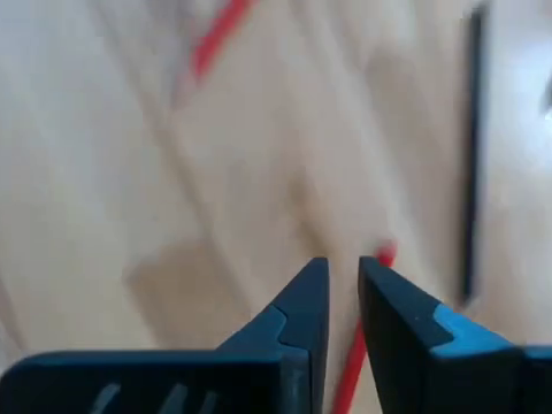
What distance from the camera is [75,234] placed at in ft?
0.51

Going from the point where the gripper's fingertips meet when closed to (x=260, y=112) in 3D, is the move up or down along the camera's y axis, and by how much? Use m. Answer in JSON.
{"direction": "up", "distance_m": 0.062}

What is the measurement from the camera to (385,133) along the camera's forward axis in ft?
0.60

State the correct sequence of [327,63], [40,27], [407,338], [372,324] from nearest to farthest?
1. [407,338]
2. [372,324]
3. [40,27]
4. [327,63]

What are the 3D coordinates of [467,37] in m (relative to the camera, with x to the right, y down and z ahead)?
(0.105, -0.093, 0.194)

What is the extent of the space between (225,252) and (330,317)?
0.06 m

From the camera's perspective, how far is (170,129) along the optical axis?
6.39 inches

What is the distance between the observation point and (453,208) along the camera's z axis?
7.65 inches

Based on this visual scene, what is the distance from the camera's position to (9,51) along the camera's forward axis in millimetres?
149

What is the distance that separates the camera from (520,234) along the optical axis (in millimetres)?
205

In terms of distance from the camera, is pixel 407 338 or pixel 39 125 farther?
pixel 39 125

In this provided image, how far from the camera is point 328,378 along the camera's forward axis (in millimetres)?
180

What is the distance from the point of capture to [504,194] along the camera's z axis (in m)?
0.20

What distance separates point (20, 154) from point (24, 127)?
1.1 cm

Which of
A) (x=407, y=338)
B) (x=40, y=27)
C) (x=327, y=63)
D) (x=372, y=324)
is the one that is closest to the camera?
(x=407, y=338)

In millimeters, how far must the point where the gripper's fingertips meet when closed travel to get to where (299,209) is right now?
71

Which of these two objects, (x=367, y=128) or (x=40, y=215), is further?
(x=367, y=128)

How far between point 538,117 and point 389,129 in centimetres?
10.2

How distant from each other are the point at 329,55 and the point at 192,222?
0.330ft

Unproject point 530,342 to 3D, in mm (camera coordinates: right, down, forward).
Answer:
(153, 82, 208)

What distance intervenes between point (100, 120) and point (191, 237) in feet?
0.20

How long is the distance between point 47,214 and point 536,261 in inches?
9.93

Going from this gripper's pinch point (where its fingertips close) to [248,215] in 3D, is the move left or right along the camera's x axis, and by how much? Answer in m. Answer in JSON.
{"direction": "left", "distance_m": 0.033}

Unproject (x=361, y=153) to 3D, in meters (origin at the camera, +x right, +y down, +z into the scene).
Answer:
(0.043, -0.026, 0.182)

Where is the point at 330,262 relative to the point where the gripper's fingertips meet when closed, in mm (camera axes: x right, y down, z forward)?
(5, 8, 72)

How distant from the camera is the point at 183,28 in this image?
162 millimetres
